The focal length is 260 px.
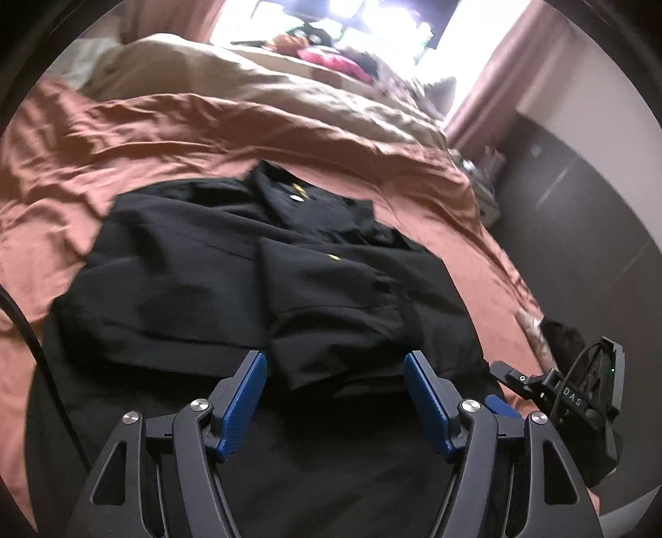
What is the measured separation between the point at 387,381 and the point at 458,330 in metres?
0.154

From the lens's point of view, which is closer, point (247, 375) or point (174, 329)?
point (247, 375)

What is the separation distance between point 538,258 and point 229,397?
1701mm

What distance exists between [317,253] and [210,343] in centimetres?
15.5

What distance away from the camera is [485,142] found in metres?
1.279

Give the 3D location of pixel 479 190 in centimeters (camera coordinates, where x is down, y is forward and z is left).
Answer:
(-59.2, 129.3, -89.9)

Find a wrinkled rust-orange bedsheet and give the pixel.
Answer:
[104, 137]

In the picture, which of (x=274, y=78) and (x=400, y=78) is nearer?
(x=274, y=78)

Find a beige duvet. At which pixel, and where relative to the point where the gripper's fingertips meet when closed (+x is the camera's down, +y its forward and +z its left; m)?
(248, 75), offset (-0.716, 0.445, 0.270)

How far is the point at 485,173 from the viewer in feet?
4.464

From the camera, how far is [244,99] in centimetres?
57.2

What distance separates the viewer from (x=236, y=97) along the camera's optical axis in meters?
0.564

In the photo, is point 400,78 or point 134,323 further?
point 400,78

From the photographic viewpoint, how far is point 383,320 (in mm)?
249

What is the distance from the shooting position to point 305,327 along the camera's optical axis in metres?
0.226

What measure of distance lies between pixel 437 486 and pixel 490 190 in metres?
1.708

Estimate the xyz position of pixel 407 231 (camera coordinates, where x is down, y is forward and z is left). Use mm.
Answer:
(-114, 506, -156)

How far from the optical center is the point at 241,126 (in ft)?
1.488

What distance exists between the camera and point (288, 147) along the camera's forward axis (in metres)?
0.498
